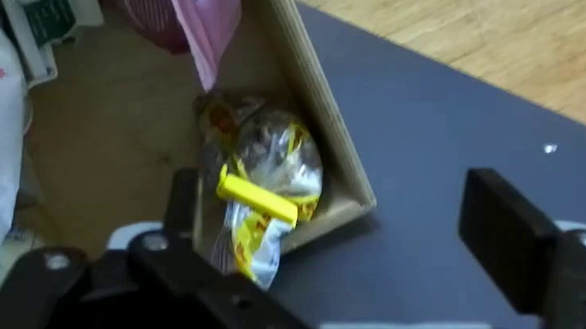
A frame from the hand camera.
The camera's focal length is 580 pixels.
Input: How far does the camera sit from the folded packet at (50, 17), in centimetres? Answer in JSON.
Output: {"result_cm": 29.0}
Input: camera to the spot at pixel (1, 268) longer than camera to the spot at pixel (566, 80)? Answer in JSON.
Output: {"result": false}
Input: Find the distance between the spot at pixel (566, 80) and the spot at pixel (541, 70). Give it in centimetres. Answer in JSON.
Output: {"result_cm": 8.0}
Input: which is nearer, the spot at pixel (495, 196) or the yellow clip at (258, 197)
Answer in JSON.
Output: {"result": "spot at pixel (495, 196)"}
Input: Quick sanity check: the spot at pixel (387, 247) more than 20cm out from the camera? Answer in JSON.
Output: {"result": true}
